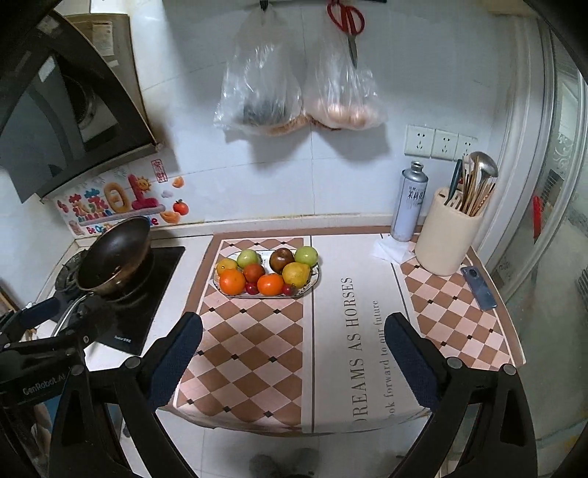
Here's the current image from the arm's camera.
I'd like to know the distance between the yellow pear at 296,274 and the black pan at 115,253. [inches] ~24.4 inches
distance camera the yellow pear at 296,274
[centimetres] ~51.1 centimetres
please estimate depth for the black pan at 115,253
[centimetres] ~60.3 centimetres
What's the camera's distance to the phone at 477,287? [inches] ~18.5 inches
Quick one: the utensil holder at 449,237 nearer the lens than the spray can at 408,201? yes
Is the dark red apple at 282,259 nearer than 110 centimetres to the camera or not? yes
